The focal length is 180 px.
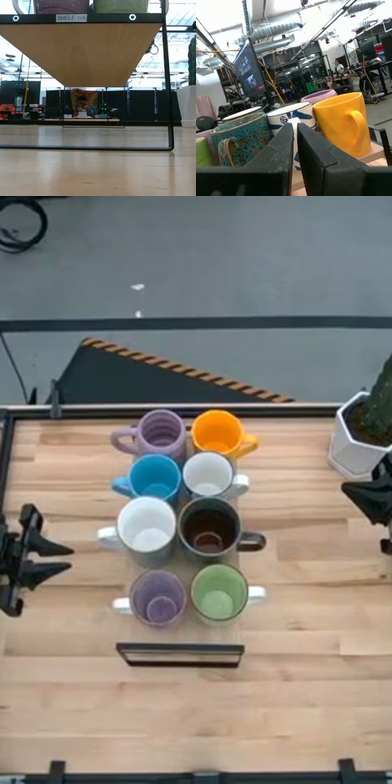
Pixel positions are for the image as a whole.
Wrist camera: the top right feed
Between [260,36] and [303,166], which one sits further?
[260,36]

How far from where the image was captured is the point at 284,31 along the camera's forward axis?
491.2 centimetres

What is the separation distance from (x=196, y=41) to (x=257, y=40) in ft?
5.17

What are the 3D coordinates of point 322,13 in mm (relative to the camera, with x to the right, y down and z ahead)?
(798, -2444, 5175)

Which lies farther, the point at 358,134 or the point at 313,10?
the point at 313,10

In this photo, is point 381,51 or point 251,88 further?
point 381,51

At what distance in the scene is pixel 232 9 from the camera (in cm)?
381.0

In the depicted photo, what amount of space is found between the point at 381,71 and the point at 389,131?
237.1 cm

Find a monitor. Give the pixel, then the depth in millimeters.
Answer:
[249, 68], 1308 millimeters

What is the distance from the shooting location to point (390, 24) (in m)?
5.74

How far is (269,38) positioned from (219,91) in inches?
85.04

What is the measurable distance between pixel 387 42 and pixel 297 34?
2.58m

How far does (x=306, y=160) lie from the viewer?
0.09 metres

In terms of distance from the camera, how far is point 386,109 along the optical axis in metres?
3.92

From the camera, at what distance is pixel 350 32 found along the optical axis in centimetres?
574.1

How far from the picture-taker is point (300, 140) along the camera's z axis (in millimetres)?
96

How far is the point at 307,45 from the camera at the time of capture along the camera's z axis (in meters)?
5.63

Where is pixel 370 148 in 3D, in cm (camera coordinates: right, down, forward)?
(12.9, 8.7, 31.2)
